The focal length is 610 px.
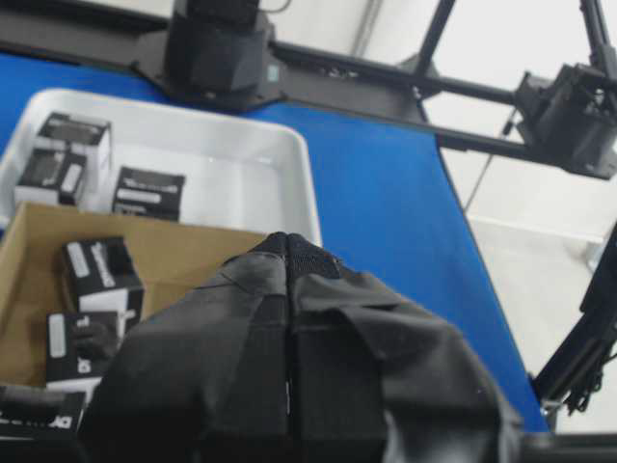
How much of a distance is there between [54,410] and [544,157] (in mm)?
701

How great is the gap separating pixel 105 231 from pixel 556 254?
1886mm

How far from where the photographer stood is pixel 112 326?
409 mm

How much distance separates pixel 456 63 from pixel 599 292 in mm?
1290

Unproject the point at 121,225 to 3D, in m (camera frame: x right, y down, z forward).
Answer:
(-0.133, -0.002, 0.466)

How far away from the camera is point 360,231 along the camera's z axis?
0.617m

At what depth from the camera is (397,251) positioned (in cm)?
60.8

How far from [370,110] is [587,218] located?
1.454 m

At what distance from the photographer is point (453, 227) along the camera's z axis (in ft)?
2.170

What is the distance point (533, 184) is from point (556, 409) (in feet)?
4.952

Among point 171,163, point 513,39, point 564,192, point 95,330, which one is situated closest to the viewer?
point 95,330

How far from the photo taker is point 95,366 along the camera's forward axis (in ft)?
1.256

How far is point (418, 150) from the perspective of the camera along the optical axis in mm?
767

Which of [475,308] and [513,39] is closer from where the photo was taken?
[475,308]

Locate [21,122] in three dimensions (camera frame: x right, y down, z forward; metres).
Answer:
(-0.253, -0.096, 0.564)

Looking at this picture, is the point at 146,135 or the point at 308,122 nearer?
the point at 146,135

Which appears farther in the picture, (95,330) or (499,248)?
(499,248)

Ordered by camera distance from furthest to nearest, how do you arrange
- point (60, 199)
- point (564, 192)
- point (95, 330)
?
1. point (564, 192)
2. point (60, 199)
3. point (95, 330)

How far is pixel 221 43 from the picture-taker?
695 mm

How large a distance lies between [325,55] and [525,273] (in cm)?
131.6

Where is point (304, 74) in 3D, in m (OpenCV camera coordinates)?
(0.010, -0.211, 0.848)

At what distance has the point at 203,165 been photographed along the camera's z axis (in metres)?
0.642

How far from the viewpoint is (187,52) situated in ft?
2.304
